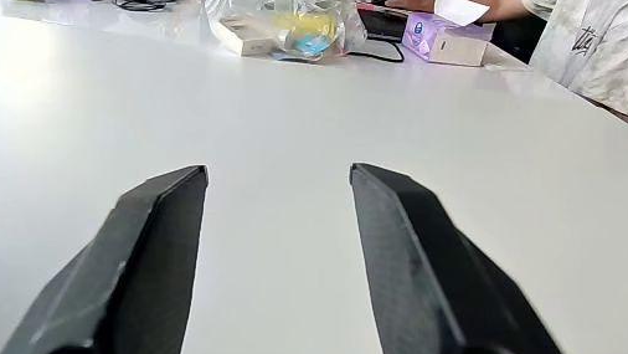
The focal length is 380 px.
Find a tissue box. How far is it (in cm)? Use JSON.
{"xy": [436, 39], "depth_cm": 65.7}
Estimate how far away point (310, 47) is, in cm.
58.2
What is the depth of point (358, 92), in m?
0.49
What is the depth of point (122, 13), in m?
0.70
